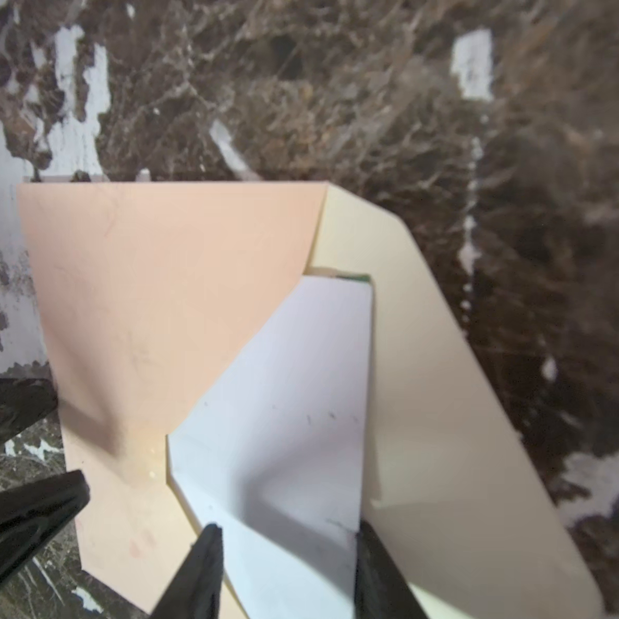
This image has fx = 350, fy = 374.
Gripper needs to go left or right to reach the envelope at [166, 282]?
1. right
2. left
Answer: 2
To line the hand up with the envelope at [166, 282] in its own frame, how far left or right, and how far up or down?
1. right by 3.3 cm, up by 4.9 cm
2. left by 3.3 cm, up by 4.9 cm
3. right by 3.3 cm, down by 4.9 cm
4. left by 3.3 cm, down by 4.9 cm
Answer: 2
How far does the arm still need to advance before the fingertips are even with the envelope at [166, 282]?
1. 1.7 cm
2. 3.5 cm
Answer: 2
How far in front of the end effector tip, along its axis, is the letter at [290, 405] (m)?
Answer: 0.012 m
